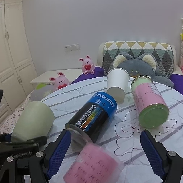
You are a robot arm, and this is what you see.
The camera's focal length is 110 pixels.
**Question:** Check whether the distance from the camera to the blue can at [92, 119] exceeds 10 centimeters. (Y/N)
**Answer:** Y

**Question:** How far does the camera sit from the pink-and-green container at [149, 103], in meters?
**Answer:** 0.183 meters

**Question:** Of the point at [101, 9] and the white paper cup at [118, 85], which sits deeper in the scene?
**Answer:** the point at [101, 9]

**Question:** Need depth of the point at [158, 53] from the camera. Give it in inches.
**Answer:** 32.0 inches

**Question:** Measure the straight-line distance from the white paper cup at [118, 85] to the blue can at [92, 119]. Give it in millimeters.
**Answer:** 136 millimeters

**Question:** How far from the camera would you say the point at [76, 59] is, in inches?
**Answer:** 57.0 inches

